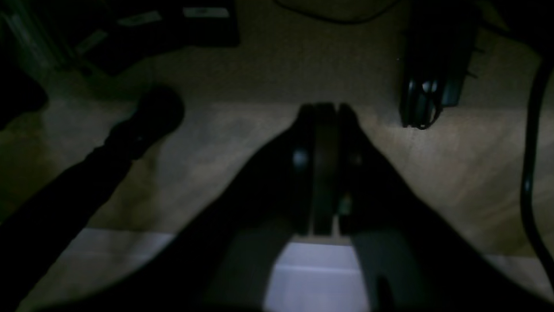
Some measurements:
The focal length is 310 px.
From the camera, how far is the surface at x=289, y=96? Close to 76.5 cm.
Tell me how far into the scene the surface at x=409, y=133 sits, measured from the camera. The surface at x=409, y=133 sits about 78.4 cm away.
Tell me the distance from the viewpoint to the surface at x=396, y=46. That's 63.4 cm.
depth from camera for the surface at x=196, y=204 Its depth is about 110.7 cm.
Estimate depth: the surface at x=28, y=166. That's 112.4 cm.
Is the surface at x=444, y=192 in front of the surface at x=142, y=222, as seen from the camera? Yes.
